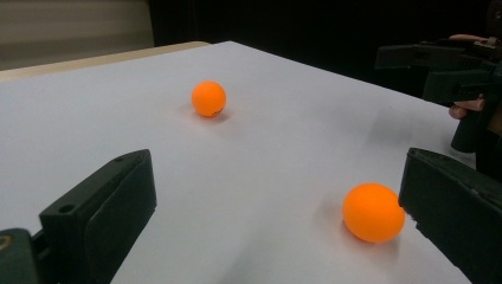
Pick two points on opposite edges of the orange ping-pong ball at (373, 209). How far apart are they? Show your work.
Real size: about 3.8 cm
Opposite edges: (373, 184), (373, 241)
Size in the image = 241 - 184 = 57 px
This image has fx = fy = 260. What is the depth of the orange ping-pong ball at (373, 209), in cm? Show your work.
Distance from the camera = focal length * real size / size in the image = 260 * 3.8 / 57 = 17.3 cm
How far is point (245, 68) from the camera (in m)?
0.465
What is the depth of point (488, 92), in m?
0.197
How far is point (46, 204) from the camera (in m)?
0.177
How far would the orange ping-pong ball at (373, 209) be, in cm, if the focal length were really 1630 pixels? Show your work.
Distance from the camera = focal length * real size / size in the image = 1630 * 3.8 / 57 = 108.7 cm
